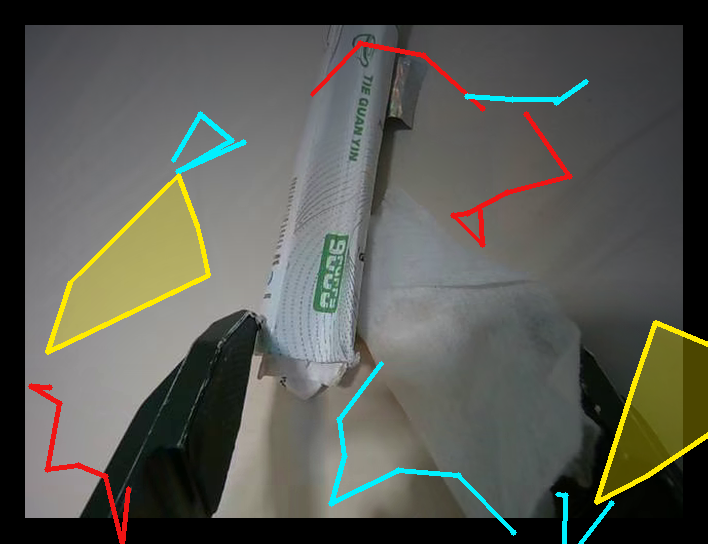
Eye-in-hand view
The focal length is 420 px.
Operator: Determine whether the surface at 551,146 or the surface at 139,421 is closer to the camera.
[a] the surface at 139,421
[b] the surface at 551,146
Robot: [a] the surface at 139,421
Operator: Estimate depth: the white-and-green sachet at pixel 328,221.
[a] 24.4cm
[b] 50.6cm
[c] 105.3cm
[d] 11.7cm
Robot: [d] 11.7cm
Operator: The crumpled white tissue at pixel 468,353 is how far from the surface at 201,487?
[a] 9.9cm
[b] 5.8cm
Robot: [b] 5.8cm
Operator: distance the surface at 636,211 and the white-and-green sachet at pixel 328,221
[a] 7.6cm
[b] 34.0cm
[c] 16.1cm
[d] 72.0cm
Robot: [a] 7.6cm
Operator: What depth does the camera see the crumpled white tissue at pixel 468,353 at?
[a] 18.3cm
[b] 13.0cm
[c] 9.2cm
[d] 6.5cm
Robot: [c] 9.2cm
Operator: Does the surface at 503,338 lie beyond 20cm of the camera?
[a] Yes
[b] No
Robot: [b] No
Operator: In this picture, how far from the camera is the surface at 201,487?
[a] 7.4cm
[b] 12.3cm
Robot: [a] 7.4cm
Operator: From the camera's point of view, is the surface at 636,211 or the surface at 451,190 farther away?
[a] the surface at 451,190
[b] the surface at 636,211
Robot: [a] the surface at 451,190
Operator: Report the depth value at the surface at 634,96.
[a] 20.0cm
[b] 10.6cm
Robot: [b] 10.6cm
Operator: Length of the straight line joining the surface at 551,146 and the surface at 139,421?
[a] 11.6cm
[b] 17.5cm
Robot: [a] 11.6cm
